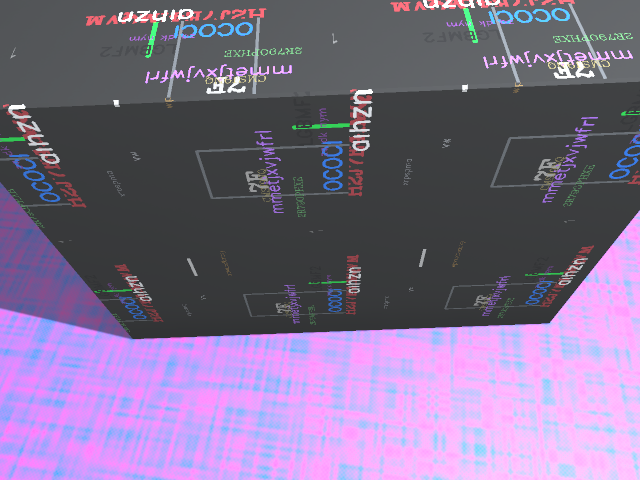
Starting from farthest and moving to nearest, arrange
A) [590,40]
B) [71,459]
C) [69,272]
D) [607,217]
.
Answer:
[69,272]
[71,459]
[607,217]
[590,40]

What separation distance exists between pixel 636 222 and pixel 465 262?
0.496 feet

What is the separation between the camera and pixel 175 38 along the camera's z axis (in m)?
0.155

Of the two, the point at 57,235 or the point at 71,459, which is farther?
the point at 71,459

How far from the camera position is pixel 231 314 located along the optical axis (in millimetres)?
252

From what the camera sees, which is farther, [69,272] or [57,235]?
[69,272]

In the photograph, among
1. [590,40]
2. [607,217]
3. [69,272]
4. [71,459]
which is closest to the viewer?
[590,40]

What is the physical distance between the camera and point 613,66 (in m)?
0.142

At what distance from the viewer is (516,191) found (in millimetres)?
178

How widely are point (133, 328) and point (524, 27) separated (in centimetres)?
21.5

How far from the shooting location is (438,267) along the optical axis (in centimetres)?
22.0

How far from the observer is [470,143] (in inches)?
6.22

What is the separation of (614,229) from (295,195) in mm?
121

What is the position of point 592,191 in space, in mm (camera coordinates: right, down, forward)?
(92, -16, 179)

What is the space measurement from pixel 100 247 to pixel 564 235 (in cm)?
17.6

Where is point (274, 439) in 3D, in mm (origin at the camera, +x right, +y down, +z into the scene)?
(-21, 92, 245)

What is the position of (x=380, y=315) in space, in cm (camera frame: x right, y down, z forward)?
(2.9, 3.7, 25.8)

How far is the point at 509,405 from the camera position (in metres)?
0.250

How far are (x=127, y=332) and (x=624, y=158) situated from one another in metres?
0.229

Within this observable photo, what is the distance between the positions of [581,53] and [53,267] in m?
0.279

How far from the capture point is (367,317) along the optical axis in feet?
0.851

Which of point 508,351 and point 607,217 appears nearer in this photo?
point 607,217

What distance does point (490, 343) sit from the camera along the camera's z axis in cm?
26.7
